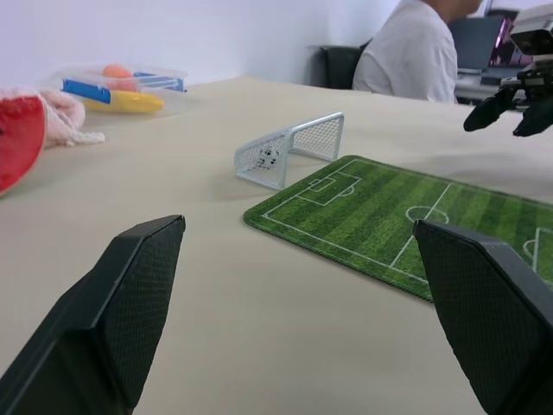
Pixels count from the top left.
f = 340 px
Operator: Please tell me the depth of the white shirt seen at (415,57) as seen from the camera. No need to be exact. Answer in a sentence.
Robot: I'd estimate 108 centimeters.
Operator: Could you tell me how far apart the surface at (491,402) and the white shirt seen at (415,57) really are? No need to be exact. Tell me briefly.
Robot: Best guess: 121 centimeters.
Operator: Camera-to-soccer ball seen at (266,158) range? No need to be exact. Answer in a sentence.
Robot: I'd say 35 centimeters.
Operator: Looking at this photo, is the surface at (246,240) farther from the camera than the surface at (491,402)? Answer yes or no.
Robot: Yes
